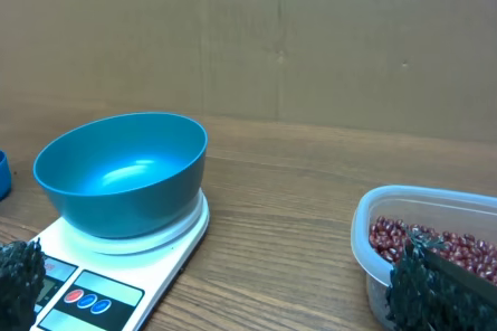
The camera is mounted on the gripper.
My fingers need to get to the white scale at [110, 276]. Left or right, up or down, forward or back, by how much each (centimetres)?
left: 9.8 centimeters, down: 17.4 centimeters and forward: 15.7 centimeters
